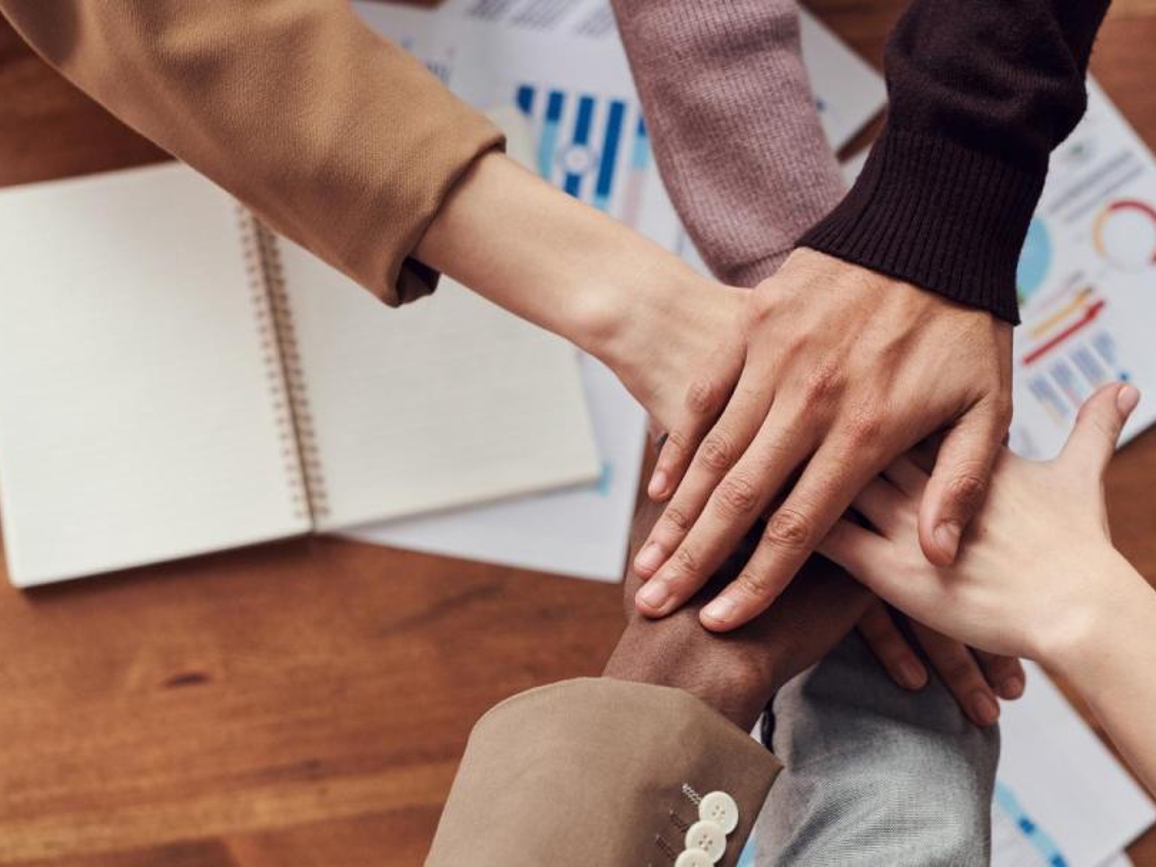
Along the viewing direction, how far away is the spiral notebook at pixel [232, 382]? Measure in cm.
100.8 cm
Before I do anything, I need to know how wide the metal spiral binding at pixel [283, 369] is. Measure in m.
0.013 m
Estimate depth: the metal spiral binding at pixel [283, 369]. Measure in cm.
101.0 cm
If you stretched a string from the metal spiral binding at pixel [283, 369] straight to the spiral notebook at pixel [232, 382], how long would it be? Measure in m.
0.024 m
